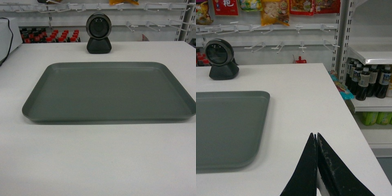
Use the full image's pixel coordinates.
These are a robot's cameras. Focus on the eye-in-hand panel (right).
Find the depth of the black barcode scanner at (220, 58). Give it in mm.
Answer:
585 mm
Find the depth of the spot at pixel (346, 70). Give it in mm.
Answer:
1212 mm
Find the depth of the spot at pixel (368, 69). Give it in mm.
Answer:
966 mm
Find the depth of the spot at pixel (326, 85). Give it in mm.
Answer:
554 mm
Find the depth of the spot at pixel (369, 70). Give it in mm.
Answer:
996 mm
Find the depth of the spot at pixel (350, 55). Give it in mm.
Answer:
1066 mm
